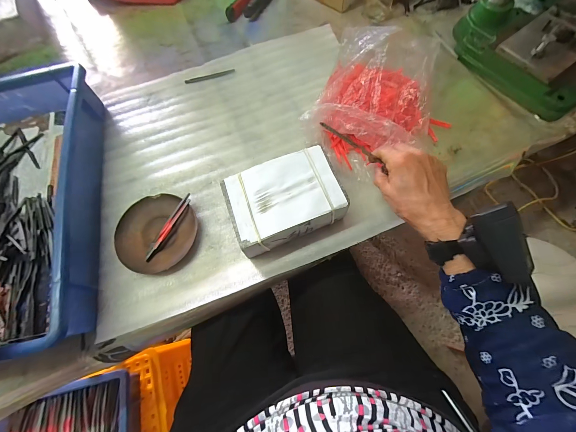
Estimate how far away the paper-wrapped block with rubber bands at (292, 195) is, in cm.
34.9
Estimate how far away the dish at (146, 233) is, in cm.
36.9
